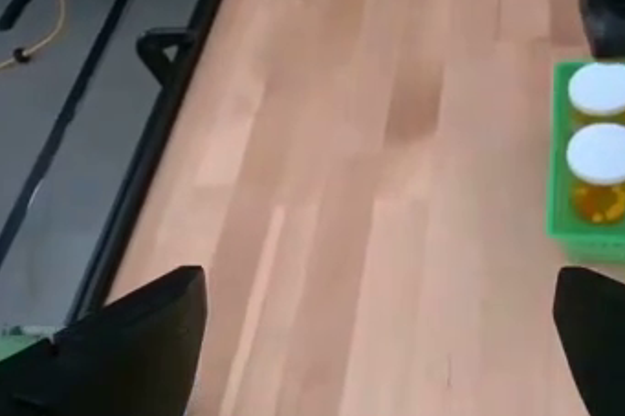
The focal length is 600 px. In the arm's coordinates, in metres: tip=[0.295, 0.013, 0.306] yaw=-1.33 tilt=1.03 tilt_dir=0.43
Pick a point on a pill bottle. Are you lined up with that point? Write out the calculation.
Pill bottle: at (603, 151)
Where the gripper would land if lowered straight down: below the image
Gap right in the image: about 0.117 m
Gap up in the image: about 0.207 m
Image right, in the arm's axes = (cos(yaw), sin(yaw)) = (cos(-1.33), sin(-1.33)) = (0.238, -0.971)
Image up, in the arm's axes = (-sin(yaw), cos(yaw)) = (0.971, 0.238)
Move = gap right * image right + gap up * image up = 0.117 * (0.238, -0.971) + 0.207 * (0.971, 0.238) = (0.229, -0.064) m
New position = tip + move = (0.295, 0.013) + (0.229, -0.064) = (0.524, -0.051) m
Distance to move = sqrt(0.229^2 + (-0.064)^2) = 0.238 m
Lined up (within 0.02 m)? 0.238 >= 0.02, so no
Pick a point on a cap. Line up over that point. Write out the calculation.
Cap: at (603, 85)
Where the gripper would land if lowered straight down: below the image
Gap right in the image: about 0.132 m
Gap up in the image: about 0.261 m
Image right, in the arm's axes = (cos(yaw), sin(yaw)) = (cos(-1.33), sin(-1.33)) = (0.238, -0.971)
Image up, in the arm's axes = (-sin(yaw), cos(yaw)) = (0.971, 0.238)
Move = gap right * image right + gap up * image up = 0.132 * (0.238, -0.971) + 0.261 * (0.971, 0.238) = (0.285, -0.066) m
New position = tip + move = (0.295, 0.013) + (0.285, -0.066) = (0.580, -0.053) m
Distance to move = sqrt(0.285^2 + (-0.066)^2) = 0.293 m
Lined up before the move (within 0.02 m)? 0.293 >= 0.02, so no
